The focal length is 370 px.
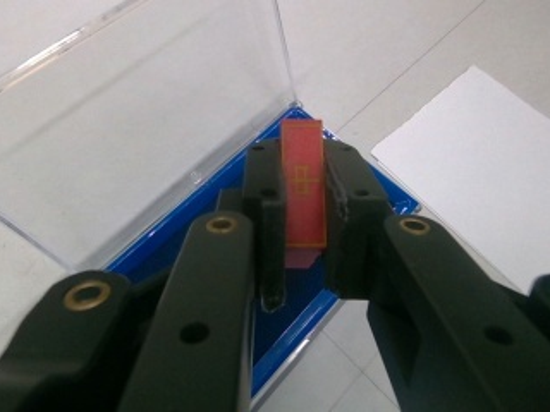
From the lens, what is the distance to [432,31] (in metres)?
0.250

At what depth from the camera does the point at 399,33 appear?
0.247 meters

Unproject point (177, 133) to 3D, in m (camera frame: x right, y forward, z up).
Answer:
(-0.054, 0.207, 0.041)

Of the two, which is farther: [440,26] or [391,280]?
[440,26]

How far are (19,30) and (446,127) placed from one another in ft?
0.880

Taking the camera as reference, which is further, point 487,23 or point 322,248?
point 487,23

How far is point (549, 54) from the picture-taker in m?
0.249

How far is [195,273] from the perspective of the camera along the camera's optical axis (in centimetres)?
6.5

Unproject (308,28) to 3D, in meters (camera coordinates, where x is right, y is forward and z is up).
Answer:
(0.022, 0.244, 0.117)

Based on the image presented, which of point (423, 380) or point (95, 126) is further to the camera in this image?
point (95, 126)

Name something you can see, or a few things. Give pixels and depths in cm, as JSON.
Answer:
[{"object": "small red slip", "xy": [303, 184], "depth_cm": 10.5}]

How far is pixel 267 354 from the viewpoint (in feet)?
0.505

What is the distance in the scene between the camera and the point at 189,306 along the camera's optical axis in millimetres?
58

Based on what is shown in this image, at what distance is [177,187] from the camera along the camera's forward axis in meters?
0.195

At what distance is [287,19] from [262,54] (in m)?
0.047

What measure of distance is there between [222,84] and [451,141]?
0.136 meters

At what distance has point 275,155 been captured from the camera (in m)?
0.108

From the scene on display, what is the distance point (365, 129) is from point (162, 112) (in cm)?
11.4
